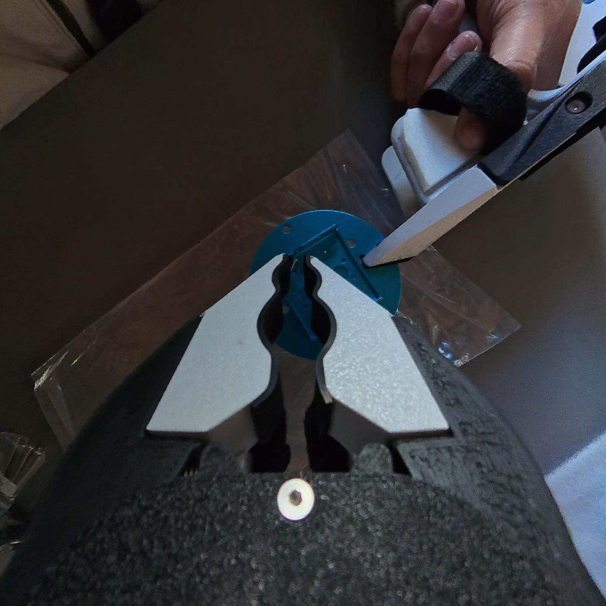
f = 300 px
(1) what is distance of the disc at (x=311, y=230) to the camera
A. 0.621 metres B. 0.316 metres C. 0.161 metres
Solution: C
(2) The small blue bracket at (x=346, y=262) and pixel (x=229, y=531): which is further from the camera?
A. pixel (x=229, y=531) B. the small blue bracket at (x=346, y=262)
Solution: B
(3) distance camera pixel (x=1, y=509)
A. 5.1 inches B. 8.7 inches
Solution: B
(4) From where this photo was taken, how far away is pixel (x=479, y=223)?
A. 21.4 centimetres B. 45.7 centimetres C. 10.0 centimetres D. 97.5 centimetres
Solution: A
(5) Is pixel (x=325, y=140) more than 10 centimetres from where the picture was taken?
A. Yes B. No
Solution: A
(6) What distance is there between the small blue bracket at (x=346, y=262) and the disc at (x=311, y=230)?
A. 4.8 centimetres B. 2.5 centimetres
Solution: B
